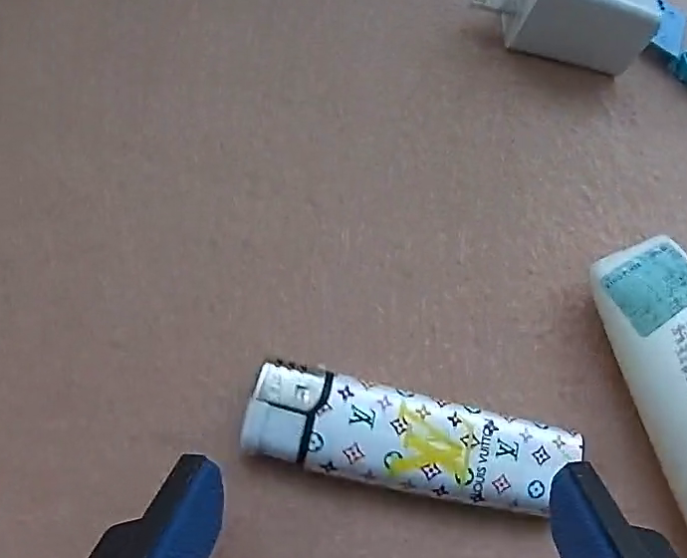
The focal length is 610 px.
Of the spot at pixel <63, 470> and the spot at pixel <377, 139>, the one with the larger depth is the spot at pixel <377, 139>.
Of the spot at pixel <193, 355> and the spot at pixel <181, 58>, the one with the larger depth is the spot at pixel <181, 58>.
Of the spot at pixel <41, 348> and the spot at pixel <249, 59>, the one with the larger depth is the spot at pixel <249, 59>.
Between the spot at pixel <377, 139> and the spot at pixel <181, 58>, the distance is 6 centimeters.
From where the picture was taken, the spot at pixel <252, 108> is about 17 centimeters away.
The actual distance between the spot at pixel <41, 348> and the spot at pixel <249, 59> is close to 10 centimeters.
